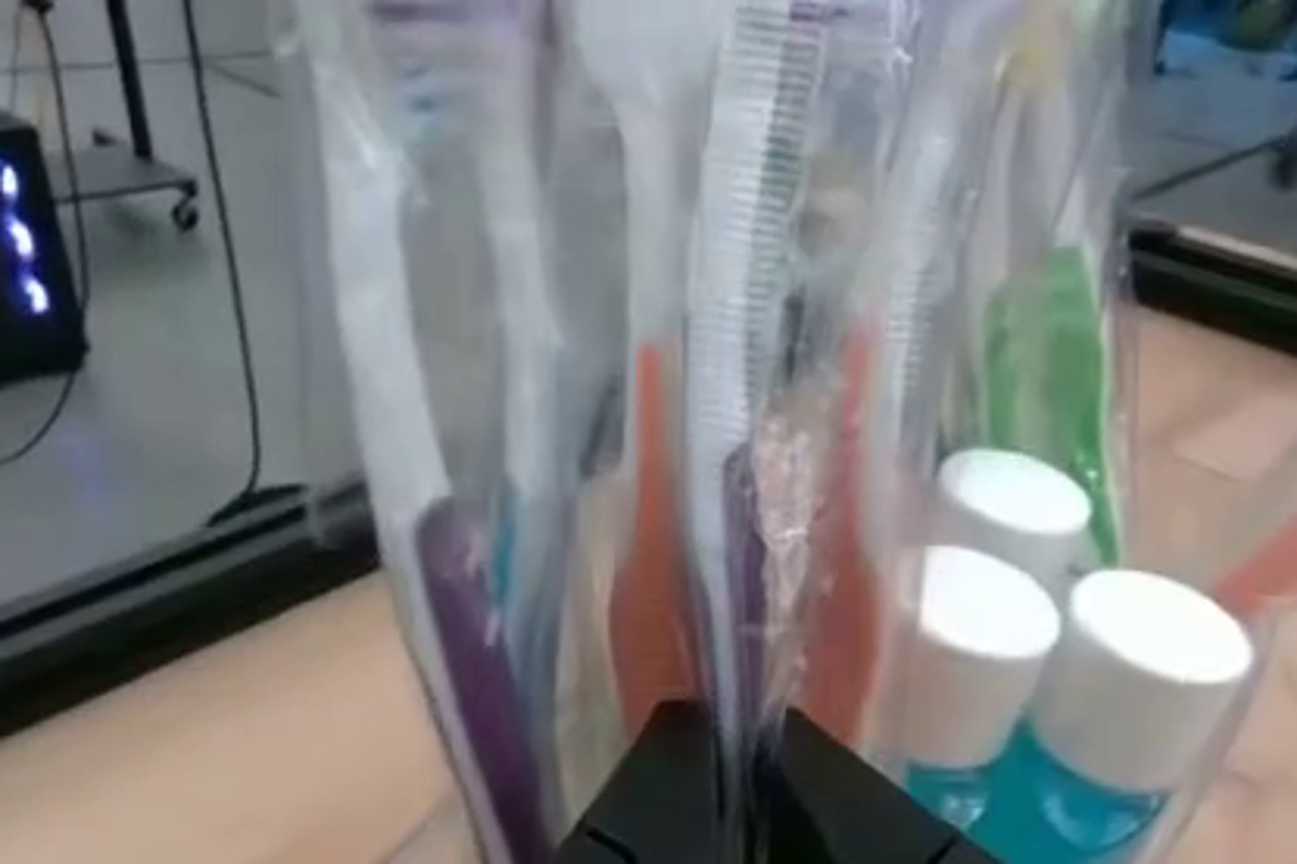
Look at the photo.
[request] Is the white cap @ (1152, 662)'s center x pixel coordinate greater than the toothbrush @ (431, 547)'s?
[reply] yes
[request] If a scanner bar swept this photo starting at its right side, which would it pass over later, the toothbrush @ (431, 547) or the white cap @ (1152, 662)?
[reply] the toothbrush
